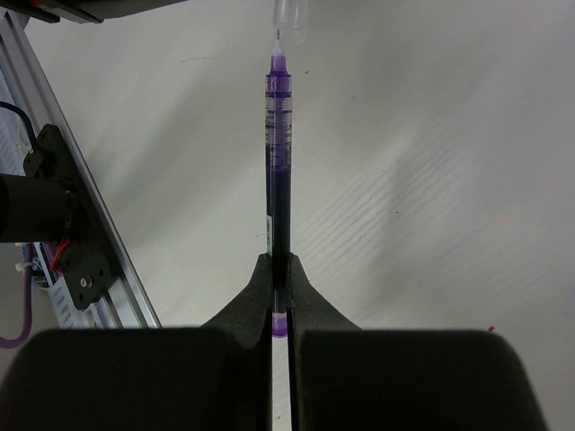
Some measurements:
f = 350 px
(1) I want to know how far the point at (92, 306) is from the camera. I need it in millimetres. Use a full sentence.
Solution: The z-distance from the camera to the point at (92, 306) is 338 mm.
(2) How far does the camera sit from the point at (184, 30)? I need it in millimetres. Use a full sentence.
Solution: The point at (184, 30) has a depth from the camera of 291 mm.
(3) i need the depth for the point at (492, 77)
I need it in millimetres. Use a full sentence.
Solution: From the viewpoint of this photo, the point at (492, 77) is 177 mm away.
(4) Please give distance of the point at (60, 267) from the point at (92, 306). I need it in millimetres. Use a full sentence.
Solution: Measured in 3D, the distance from the point at (60, 267) to the point at (92, 306) is 55 mm.
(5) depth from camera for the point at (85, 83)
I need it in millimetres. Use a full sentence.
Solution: In camera coordinates, the point at (85, 83) has a depth of 362 mm.
